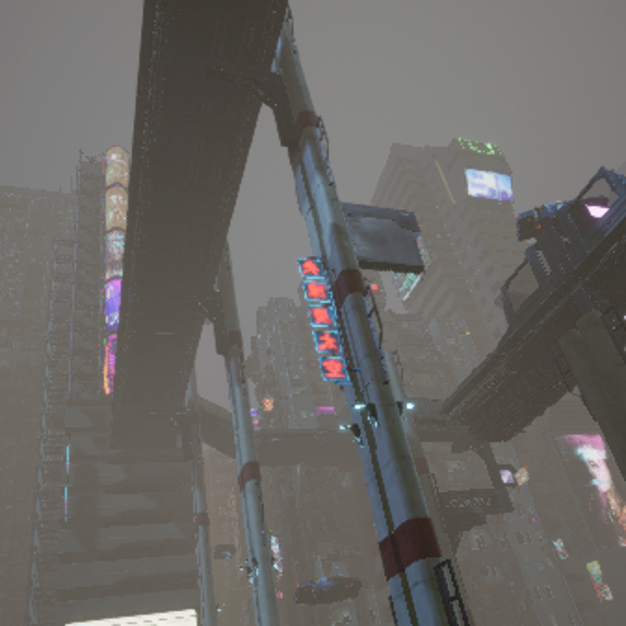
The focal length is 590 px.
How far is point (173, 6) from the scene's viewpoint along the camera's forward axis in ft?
86.0

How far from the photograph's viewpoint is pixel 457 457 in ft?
216

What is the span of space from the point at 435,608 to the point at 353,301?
32.4ft

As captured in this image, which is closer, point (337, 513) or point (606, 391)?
point (606, 391)

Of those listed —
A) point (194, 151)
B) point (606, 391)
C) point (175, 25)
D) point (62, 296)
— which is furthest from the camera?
point (62, 296)

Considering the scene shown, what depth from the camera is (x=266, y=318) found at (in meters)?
73.4

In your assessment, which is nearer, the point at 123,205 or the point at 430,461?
the point at 430,461

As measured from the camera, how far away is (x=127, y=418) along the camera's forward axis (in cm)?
5134

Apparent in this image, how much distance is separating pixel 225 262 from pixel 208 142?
1100 centimetres

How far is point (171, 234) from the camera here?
35.8 metres

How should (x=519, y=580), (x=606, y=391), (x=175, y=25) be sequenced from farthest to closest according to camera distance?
1. (x=519, y=580)
2. (x=175, y=25)
3. (x=606, y=391)

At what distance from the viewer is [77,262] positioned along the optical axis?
65293mm

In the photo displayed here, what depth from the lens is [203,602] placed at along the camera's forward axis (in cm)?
4150

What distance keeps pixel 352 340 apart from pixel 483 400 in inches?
645

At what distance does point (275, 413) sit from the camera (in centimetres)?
6459

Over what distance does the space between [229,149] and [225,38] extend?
5.71 meters

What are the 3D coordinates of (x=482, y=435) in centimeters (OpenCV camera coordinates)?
(996, 736, 3434)

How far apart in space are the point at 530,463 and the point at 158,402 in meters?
48.0

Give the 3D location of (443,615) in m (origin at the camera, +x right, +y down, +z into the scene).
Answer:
(3.23, 7.54, 13.97)

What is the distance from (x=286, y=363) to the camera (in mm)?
67576

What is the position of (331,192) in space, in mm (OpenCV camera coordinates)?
(719, -4477, 23430)

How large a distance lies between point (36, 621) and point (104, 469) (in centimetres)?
1573

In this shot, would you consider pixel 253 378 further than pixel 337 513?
Yes
